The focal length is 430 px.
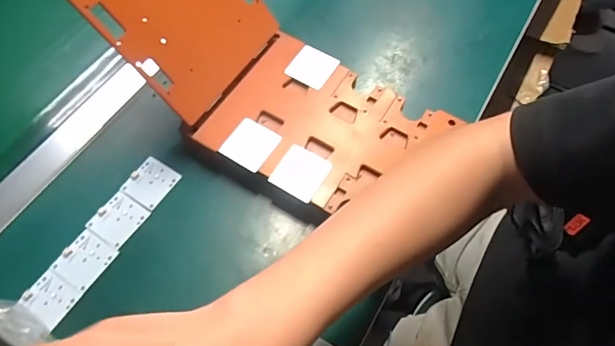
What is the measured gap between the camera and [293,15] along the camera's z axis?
56.7 cm

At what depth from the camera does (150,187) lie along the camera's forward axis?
0.440 m

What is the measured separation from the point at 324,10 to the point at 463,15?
0.594 ft

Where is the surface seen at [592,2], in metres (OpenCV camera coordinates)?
(0.628, -0.377, 0.950)

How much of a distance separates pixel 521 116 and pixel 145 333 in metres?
0.262

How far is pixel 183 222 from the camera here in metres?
0.431

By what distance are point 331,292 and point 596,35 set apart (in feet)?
4.329

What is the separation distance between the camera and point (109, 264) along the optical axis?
15.88 inches

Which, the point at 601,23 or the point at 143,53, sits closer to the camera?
the point at 143,53

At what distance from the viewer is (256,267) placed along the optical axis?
41.7cm

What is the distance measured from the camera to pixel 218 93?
1.445ft

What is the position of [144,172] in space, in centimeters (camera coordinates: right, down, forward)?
(-17.1, -0.1, 44.7)

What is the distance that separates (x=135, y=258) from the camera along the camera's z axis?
1.347 feet

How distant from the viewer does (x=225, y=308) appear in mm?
233

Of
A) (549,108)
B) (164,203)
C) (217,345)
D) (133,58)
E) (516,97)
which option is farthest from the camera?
(516,97)

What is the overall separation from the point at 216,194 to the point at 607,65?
4.400ft

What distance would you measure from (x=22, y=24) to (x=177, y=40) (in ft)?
0.922

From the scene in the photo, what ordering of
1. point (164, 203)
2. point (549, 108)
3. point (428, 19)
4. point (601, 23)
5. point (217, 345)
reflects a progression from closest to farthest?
point (217, 345) → point (549, 108) → point (164, 203) → point (428, 19) → point (601, 23)

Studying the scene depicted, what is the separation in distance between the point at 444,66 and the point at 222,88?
0.275 meters

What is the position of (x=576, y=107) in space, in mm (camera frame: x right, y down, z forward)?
(166, -40, 267)

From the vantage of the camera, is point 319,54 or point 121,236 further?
point 319,54

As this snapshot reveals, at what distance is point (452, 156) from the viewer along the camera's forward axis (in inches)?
12.24

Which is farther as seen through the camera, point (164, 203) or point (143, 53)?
point (164, 203)
